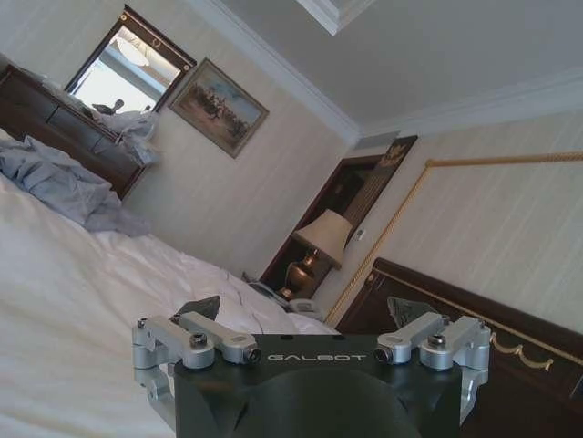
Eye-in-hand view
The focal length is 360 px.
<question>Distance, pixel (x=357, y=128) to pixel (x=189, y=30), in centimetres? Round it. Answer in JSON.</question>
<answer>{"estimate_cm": 190}</answer>
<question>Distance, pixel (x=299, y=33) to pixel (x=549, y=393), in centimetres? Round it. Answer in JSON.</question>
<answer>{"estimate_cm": 289}</answer>
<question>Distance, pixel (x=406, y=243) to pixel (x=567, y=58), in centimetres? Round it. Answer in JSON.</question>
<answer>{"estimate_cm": 123}</answer>
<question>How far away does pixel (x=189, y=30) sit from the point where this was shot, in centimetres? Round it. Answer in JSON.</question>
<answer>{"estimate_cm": 324}</answer>
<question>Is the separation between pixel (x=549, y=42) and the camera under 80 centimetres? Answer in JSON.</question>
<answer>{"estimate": false}</answer>
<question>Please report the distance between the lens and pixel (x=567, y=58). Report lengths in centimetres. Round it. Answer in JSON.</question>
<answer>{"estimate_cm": 179}</answer>
